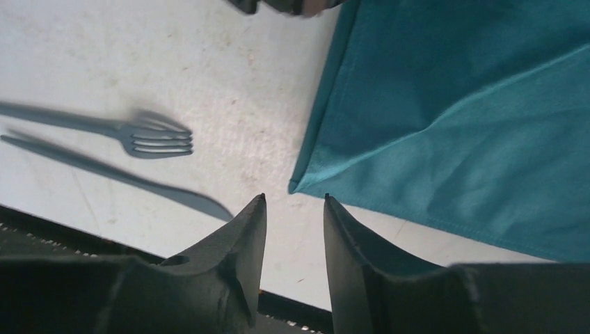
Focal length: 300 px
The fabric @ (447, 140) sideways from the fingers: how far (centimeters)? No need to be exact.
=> Roughly 9 cm to the right.
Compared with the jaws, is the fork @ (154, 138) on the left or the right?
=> Left for the fork @ (154, 138).
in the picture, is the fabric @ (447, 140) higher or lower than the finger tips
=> The fabric @ (447, 140) is higher in the picture.
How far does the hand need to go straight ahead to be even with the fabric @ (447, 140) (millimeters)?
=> Around 42 mm forward.
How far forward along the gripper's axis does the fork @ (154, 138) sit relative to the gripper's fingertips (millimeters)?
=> About 60 mm.
